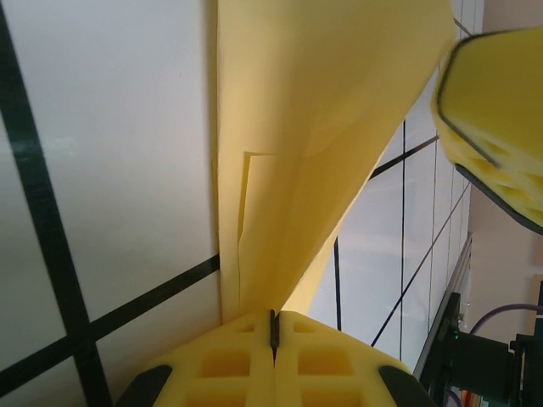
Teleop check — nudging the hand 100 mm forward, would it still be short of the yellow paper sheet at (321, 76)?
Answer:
No
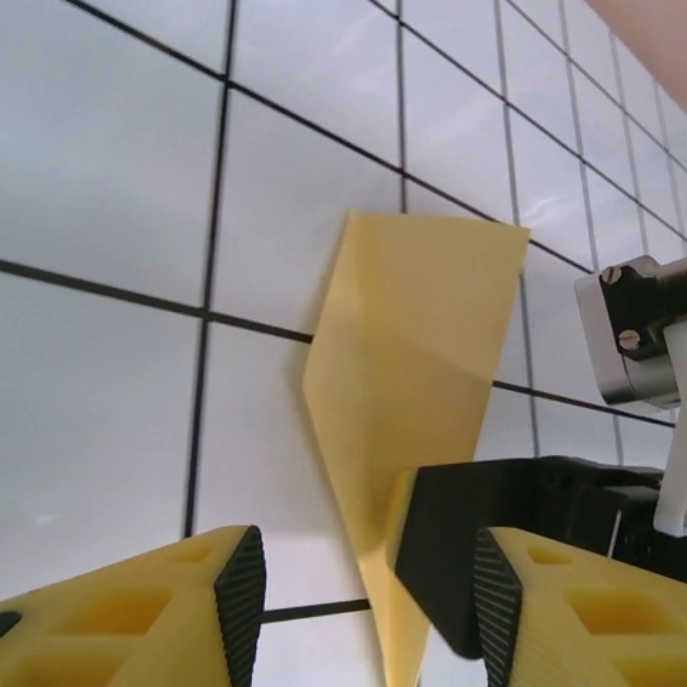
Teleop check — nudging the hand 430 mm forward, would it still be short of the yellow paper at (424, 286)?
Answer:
No
